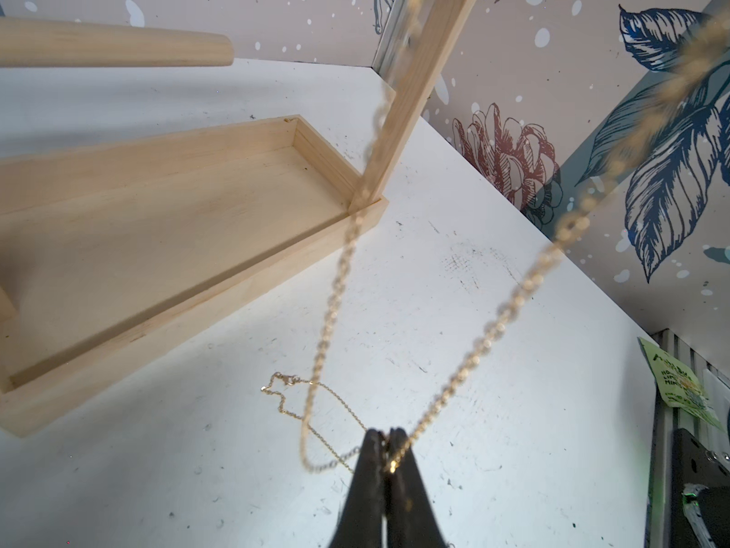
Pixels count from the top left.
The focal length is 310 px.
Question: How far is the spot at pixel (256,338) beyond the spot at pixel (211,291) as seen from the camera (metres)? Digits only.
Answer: 0.032

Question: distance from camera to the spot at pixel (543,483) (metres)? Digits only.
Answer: 0.256

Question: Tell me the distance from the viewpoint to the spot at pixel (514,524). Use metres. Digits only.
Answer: 0.230

